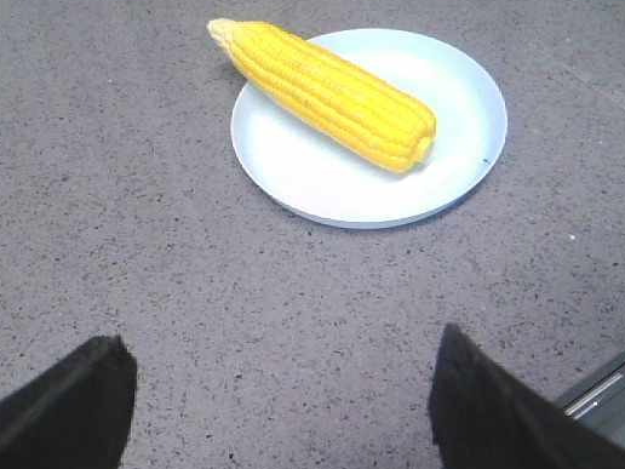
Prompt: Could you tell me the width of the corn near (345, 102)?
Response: It's about 0.046 m across.

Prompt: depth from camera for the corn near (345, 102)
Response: Close to 0.370 m.

